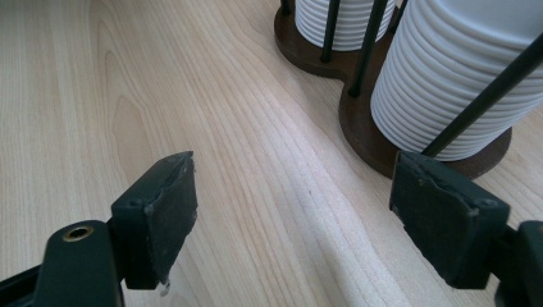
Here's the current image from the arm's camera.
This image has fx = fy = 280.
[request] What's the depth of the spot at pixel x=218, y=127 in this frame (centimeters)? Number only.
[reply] 20.3
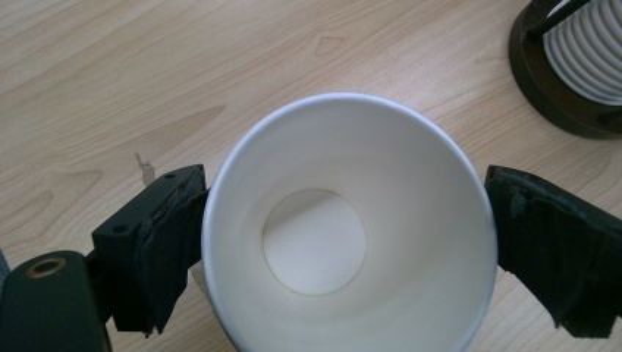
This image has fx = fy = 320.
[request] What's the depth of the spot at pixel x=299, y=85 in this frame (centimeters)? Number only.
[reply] 18.6
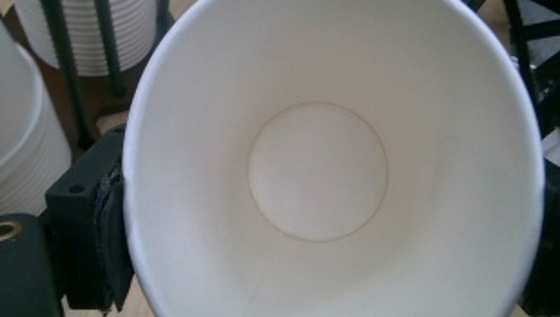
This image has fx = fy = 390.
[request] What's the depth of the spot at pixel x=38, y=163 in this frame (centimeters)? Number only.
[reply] 15.7
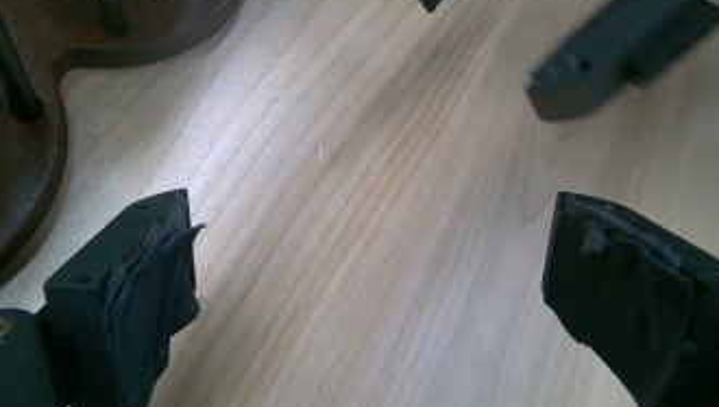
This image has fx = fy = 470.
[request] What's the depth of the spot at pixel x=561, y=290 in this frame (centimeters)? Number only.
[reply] 9.8
